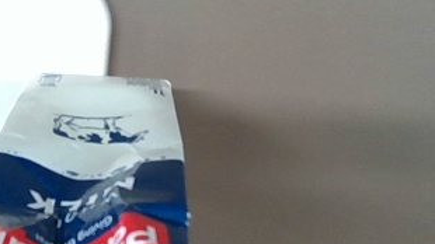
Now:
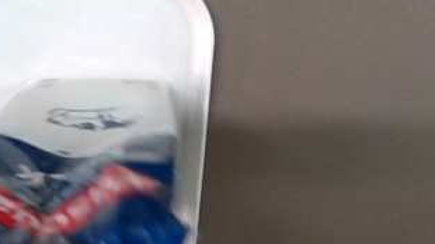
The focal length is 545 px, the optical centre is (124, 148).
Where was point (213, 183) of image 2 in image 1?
hidden
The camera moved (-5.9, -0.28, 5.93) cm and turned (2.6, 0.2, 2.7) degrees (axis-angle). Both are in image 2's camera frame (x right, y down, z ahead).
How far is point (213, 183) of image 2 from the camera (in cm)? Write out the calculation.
Match in image 1: hidden, so can't triangulate
Depth by eye ≈ 30.3 cm
